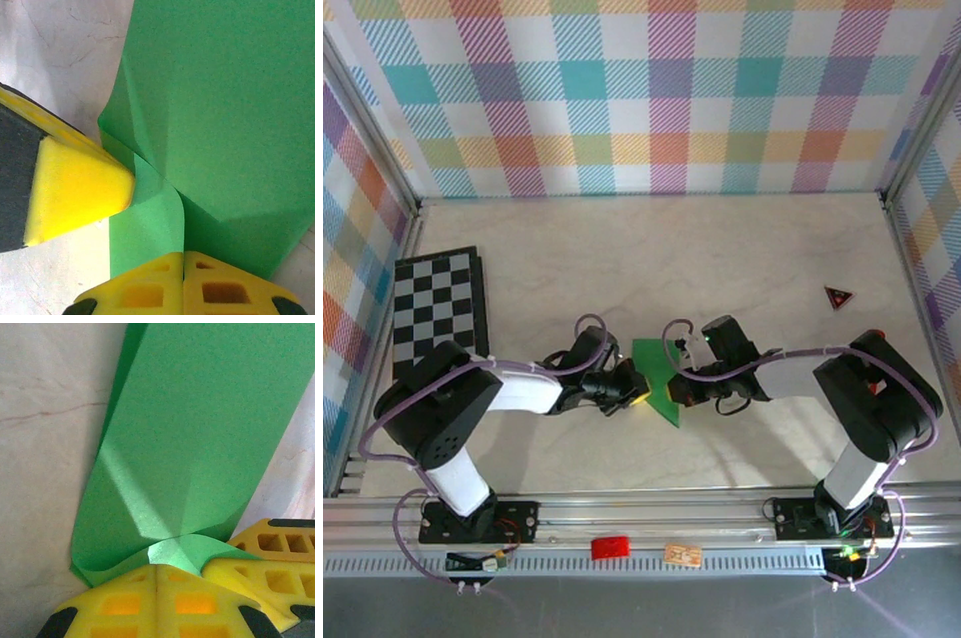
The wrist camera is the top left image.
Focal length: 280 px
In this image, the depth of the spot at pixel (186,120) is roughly 9.7 cm.
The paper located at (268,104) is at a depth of 7.8 cm.
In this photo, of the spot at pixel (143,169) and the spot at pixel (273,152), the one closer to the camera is the spot at pixel (273,152).
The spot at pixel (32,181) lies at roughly 8.6 cm from the camera.
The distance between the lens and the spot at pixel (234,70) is 8.6 cm.
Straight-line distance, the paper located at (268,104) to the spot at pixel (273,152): 1.4 cm.
